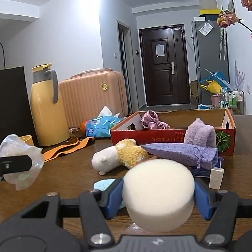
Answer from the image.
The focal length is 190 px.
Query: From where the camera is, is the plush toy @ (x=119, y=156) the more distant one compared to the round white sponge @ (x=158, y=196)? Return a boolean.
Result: true
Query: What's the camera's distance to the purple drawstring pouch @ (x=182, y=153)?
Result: 335 mm
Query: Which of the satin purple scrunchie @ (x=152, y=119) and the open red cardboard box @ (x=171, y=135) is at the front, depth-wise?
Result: the open red cardboard box
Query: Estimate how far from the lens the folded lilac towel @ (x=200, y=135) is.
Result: 378 mm
